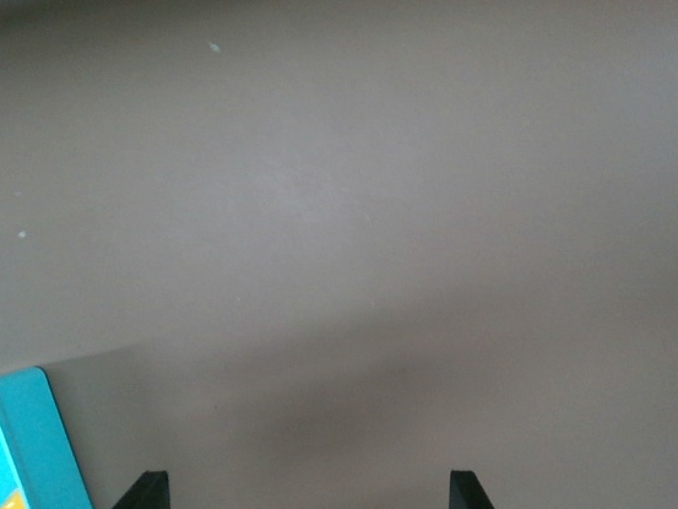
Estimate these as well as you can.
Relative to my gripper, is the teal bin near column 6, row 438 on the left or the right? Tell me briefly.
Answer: For the teal bin, it's left.
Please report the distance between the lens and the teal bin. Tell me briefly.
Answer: It's roughly 16.9 inches from the lens.
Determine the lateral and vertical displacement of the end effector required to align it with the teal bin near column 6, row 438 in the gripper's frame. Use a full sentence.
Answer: Move the gripper 11.6 inches to the left and 3.5 inches down.
